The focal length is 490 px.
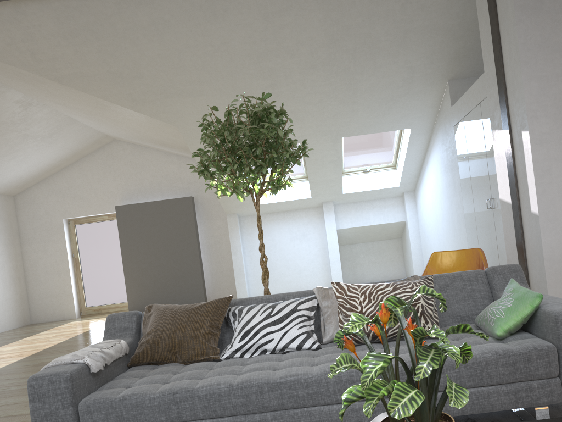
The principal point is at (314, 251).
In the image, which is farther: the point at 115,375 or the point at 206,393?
the point at 115,375

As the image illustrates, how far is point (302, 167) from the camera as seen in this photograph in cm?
878

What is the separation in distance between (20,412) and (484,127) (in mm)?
4991

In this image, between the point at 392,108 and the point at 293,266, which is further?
the point at 293,266

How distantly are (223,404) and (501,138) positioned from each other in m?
3.53

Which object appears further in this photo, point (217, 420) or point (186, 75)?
point (186, 75)

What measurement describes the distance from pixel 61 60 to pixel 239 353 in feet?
14.7

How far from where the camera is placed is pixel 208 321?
2.71 m

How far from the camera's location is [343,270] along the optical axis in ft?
33.9

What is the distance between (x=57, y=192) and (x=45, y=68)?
5656 millimetres

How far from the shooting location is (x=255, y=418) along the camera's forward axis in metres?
2.12

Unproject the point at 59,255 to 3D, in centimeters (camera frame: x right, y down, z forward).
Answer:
(-547, 9, 1045)

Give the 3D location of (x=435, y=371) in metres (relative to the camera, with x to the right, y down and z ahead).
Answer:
(0.30, 0.30, 1.20)

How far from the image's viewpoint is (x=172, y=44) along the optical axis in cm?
529

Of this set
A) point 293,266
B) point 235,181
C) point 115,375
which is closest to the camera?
point 115,375

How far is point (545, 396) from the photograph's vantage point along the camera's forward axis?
209 centimetres

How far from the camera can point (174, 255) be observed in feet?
33.1

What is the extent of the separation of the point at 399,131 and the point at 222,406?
6665 mm

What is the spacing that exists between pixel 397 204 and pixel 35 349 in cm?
649

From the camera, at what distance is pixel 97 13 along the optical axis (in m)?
4.82

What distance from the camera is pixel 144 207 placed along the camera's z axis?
10.1m

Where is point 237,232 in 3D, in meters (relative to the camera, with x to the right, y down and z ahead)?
(-1.47, -0.36, 9.34)

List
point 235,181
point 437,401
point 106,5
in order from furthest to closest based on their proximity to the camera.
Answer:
point 106,5, point 235,181, point 437,401
